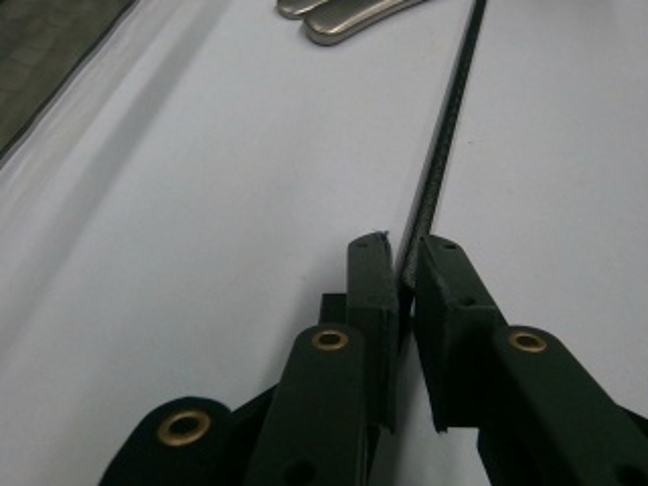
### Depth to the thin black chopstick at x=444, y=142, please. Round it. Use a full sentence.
The thin black chopstick at x=444, y=142 sits 14cm from the camera.

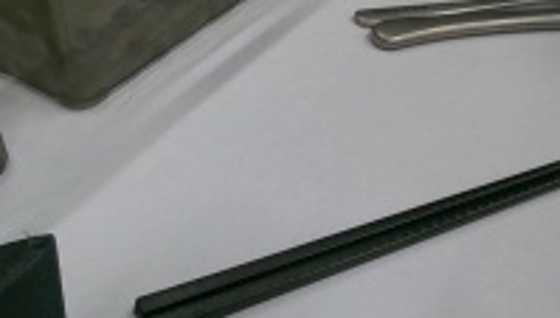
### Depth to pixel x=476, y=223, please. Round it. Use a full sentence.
Pixel x=476, y=223 sits 21cm from the camera.

